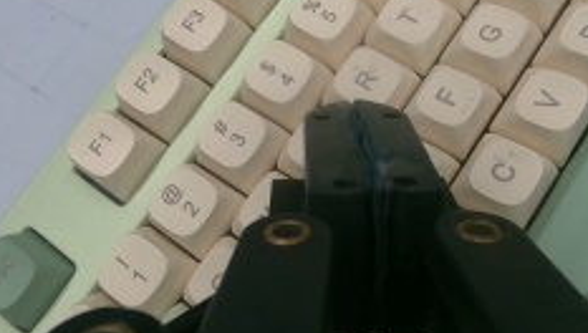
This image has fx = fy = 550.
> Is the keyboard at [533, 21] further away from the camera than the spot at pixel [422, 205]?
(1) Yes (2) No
1
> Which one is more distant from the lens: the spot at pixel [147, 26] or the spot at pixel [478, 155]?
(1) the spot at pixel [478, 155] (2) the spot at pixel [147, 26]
2
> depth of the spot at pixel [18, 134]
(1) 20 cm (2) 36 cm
1
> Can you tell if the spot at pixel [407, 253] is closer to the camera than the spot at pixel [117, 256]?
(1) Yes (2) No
1
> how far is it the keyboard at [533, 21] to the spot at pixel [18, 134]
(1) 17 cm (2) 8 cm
1
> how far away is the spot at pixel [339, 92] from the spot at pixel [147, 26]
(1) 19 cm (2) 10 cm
2
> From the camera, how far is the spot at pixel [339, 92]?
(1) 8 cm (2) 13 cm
2
